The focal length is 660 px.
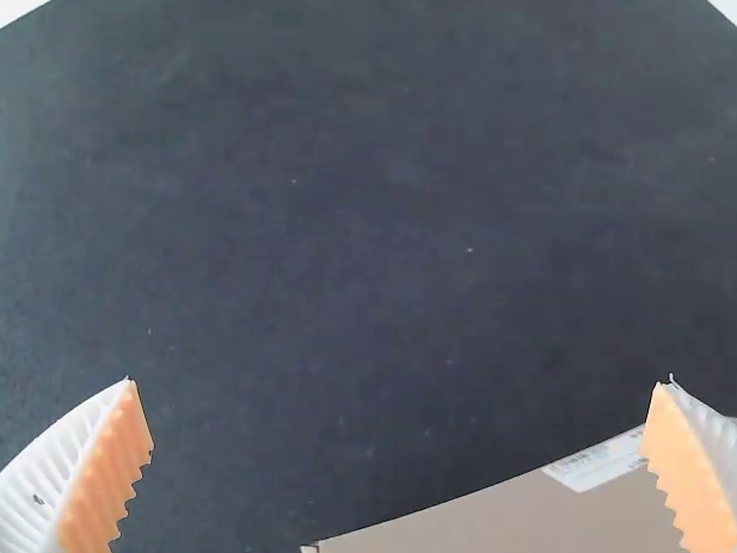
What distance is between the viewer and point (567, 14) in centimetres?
53.3

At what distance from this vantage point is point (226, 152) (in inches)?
18.02

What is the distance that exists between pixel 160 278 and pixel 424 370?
0.582 ft

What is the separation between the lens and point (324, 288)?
397mm

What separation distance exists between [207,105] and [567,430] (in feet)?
1.153

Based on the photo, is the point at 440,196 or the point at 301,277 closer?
the point at 301,277

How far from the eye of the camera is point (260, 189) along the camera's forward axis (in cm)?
43.8

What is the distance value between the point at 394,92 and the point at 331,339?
206 mm

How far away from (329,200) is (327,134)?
0.060 m

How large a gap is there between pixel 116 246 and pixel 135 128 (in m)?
0.113

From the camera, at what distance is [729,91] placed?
0.482 m

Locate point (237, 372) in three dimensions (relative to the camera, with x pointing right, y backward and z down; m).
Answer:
(-0.076, -0.371, 0.055)

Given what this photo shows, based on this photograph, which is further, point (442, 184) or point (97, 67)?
point (97, 67)

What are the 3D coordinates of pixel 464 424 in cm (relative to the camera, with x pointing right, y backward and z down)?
(5.2, -35.1, 8.1)

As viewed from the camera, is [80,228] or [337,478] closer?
[337,478]

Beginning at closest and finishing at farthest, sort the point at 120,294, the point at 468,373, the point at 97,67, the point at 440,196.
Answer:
the point at 468,373 < the point at 120,294 < the point at 440,196 < the point at 97,67

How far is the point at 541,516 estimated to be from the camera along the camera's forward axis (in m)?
0.241

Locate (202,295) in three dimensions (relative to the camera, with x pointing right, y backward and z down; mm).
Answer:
(-103, -398, 11)

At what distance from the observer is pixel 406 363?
0.370 meters

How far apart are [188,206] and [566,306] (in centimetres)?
25.7

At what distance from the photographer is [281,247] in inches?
16.27

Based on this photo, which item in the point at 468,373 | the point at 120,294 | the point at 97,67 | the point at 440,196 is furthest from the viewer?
the point at 97,67

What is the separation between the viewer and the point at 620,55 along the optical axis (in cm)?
50.3
